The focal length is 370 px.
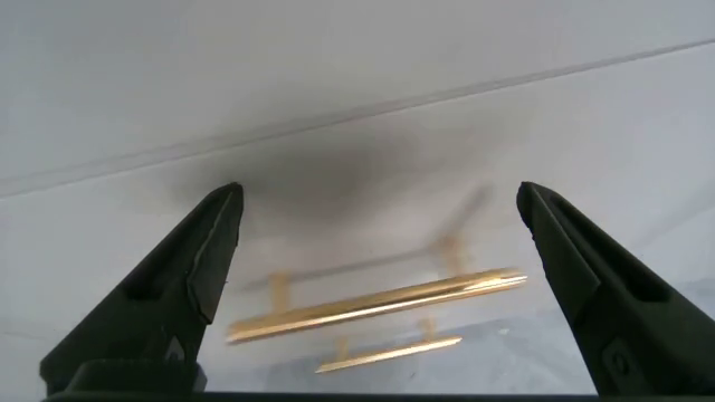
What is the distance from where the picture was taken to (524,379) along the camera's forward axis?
1.804ft

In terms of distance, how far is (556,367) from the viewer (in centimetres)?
55.1

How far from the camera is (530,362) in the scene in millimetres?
558
